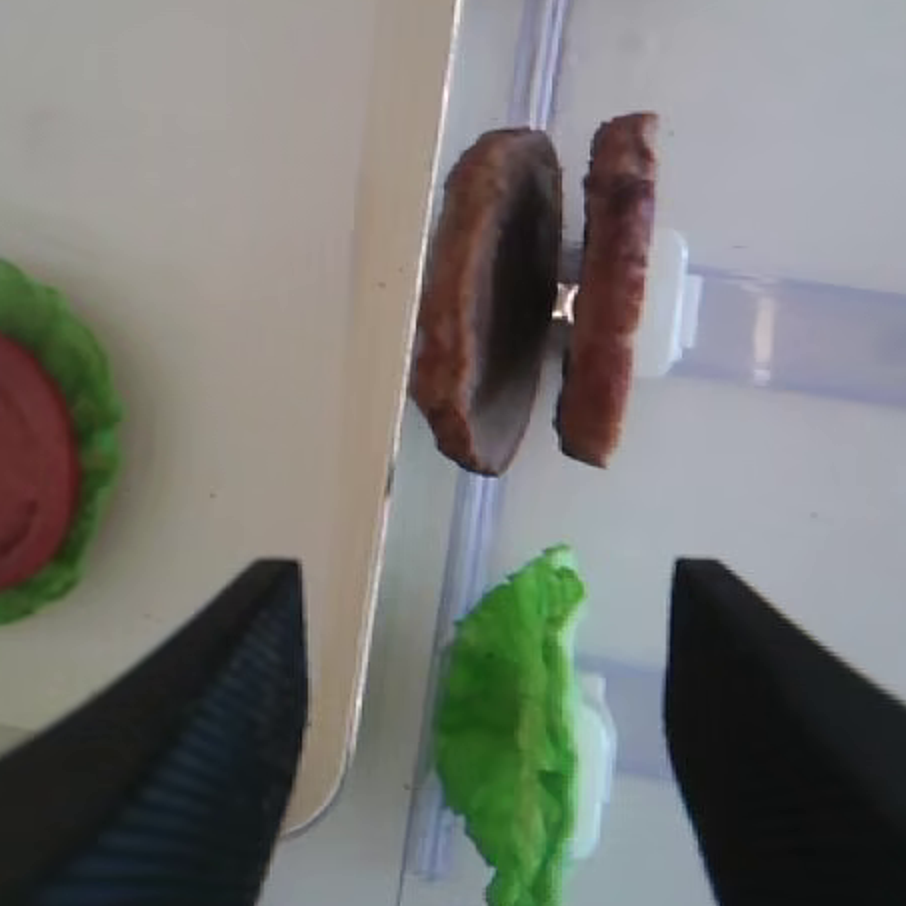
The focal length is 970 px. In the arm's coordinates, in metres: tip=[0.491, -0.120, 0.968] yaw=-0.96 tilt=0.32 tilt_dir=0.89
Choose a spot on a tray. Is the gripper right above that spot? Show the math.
Tray: pixel (129, 135)
Where the gripper would land: (534, 460)
Error right in the image: about -0.129 m
Error up in the image: about 0.102 m
Image right, in the arm's axes = (cos(yaw), sin(yaw)) = (cos(-0.96), sin(-0.96)) = (0.574, -0.819)
Image up, in the arm's axes = (-sin(yaw), cos(yaw)) = (0.819, 0.574)
Move = error right * image right + error up * image up = -0.129 * (0.574, -0.819) + 0.102 * (0.819, 0.574) = (0.009, 0.164) m
Goal = tip + move = (0.491, -0.120) + (0.009, 0.164) = (0.500, 0.044) m
Distance to move = sqrt(0.009^2 + 0.164^2) = 0.164 m
Lined up (within 0.02 m)? 0.164 >= 0.02, so no
